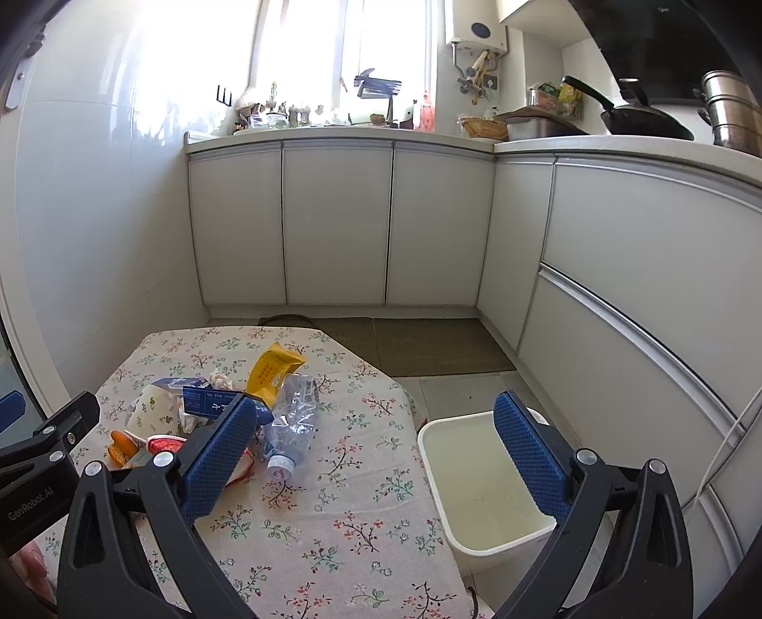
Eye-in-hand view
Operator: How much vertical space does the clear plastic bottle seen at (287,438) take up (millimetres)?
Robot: 43 millimetres
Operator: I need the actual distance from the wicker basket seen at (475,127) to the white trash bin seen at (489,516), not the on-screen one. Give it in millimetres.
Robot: 1297 millimetres
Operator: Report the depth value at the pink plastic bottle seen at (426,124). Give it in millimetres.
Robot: 1378 millimetres
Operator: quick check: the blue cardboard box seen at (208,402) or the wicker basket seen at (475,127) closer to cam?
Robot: the blue cardboard box
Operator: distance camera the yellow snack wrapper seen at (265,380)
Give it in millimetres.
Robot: 460 millimetres
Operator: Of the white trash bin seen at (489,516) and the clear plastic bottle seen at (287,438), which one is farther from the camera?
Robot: the white trash bin
